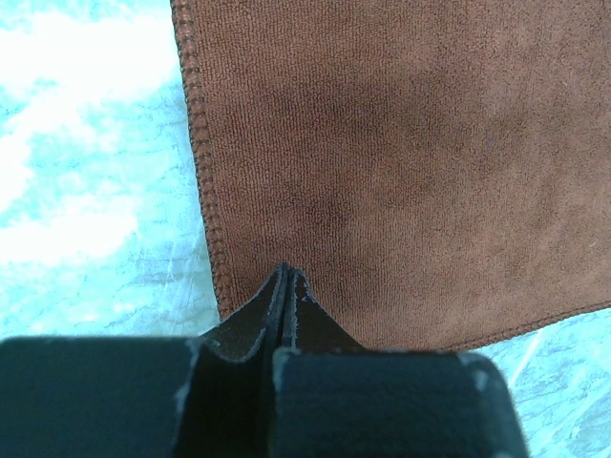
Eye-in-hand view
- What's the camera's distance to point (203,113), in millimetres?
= 123
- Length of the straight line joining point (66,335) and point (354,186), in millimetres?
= 125
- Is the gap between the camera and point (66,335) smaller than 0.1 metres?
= No
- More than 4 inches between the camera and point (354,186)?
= Yes
